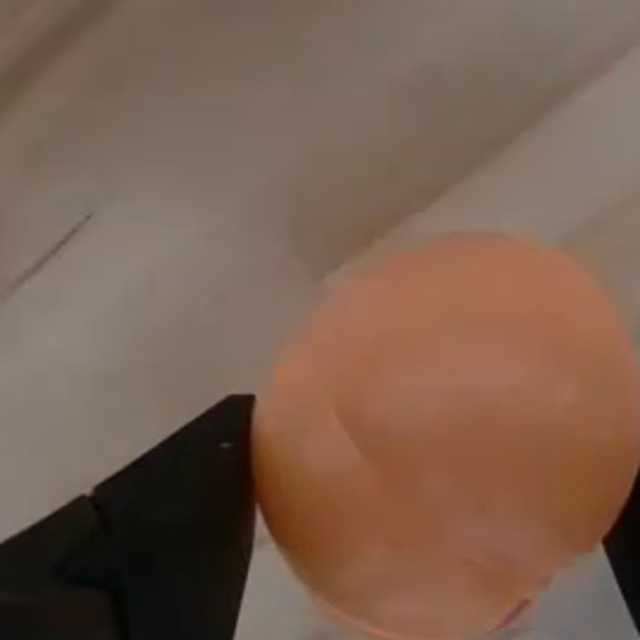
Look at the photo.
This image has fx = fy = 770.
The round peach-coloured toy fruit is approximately 4.8 cm in width.
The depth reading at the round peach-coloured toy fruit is 8.4 cm.
